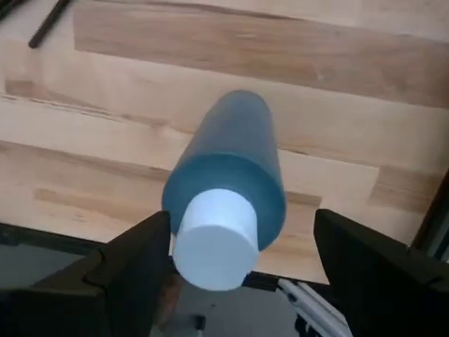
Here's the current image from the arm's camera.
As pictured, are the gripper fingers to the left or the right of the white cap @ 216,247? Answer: right
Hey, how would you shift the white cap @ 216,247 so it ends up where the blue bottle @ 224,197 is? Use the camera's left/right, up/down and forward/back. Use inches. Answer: right by 0.1, up by 0.5 and forward by 0.4
